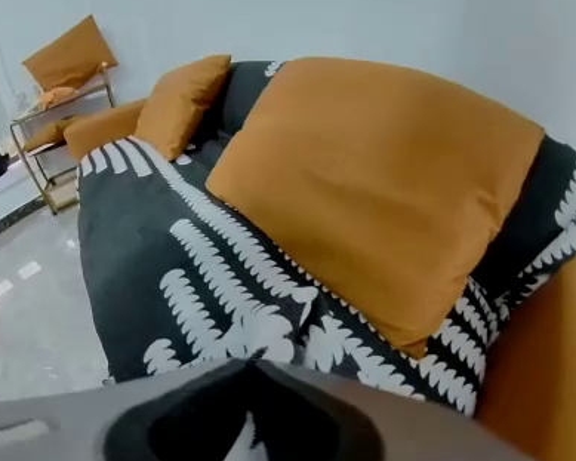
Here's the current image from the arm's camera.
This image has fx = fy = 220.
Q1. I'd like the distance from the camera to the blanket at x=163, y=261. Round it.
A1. 36 cm

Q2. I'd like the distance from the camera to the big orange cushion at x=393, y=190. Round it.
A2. 30 cm

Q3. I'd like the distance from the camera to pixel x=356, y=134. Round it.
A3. 33 cm

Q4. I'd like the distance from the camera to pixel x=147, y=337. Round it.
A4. 26 cm

